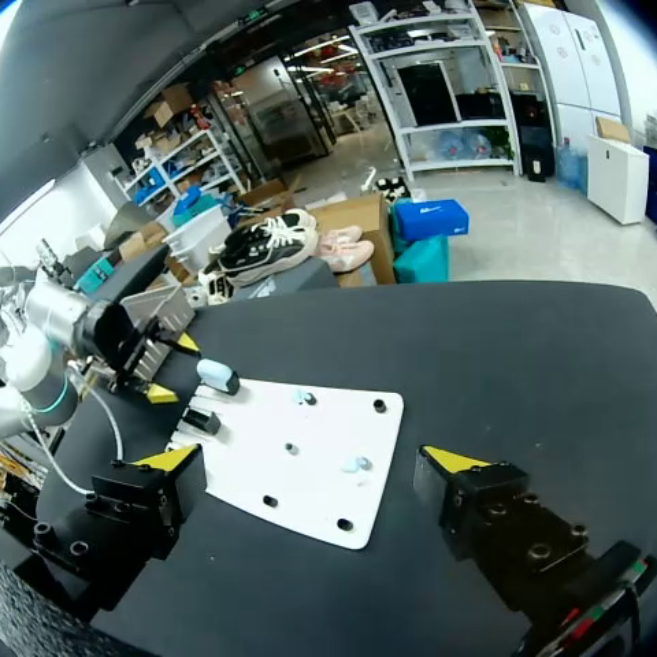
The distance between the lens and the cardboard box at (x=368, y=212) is 44.2 inches.
